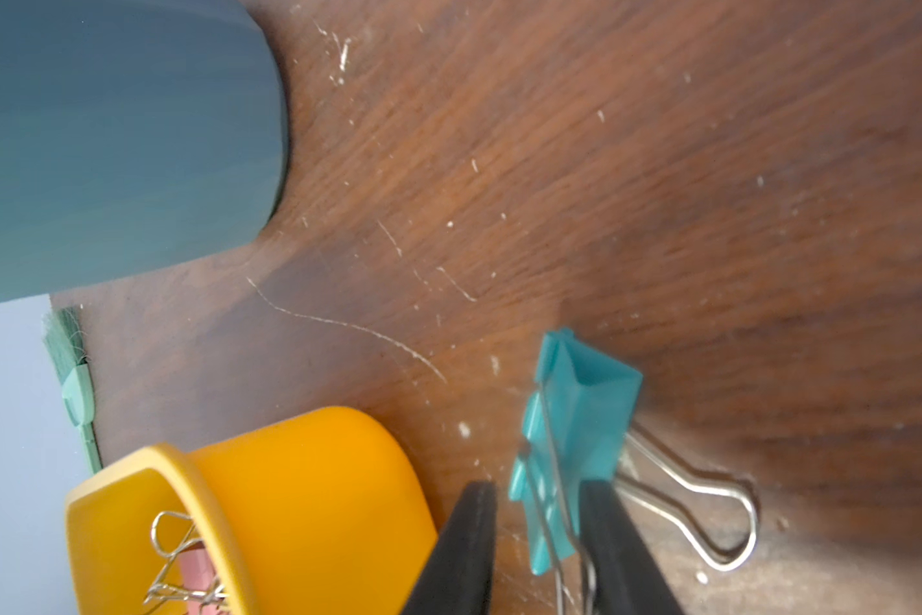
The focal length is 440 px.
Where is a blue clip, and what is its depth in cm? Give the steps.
Location: (590, 387)
Opposite edges: (532, 571), (595, 350)
Size in pixels = sqrt((595 - 532)**2 + (571 - 350)**2) = 230 px
Real size ~ 5.4 cm
Depth = focal length * real size / size in pixels = 440 * 5.4 / 230 = 10.3 cm
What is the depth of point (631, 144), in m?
0.104
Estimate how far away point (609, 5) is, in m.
0.104
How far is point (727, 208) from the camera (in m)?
0.093
